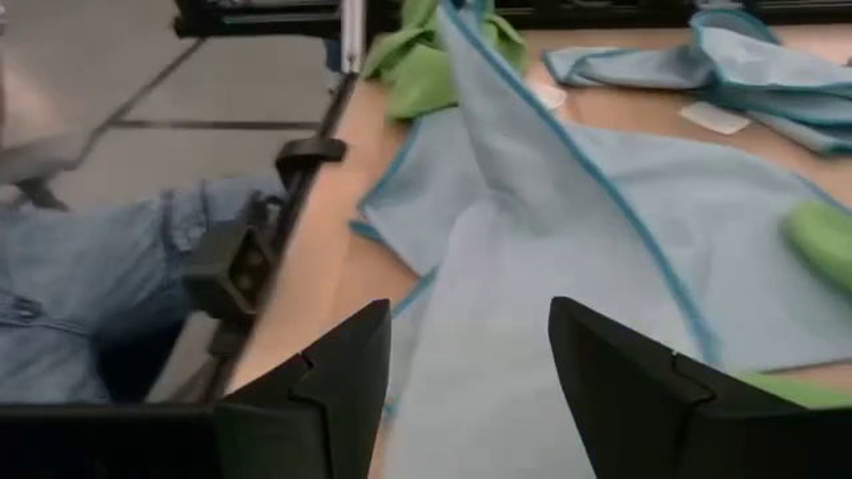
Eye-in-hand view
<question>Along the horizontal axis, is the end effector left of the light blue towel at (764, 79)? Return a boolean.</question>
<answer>true</answer>
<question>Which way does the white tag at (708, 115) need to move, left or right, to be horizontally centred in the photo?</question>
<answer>left</answer>
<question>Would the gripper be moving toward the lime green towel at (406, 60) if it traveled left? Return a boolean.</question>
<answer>true</answer>
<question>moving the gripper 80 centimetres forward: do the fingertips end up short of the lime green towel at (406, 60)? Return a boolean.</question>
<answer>false</answer>
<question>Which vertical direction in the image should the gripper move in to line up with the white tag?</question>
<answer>up</answer>
